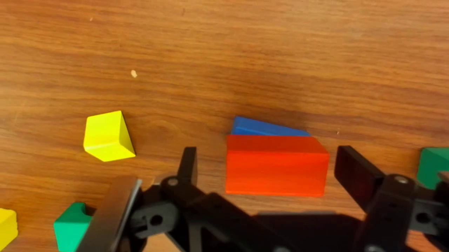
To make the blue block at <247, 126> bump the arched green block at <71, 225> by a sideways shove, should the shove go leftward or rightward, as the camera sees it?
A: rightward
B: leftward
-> B
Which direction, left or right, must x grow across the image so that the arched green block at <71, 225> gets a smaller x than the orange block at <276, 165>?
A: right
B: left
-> A
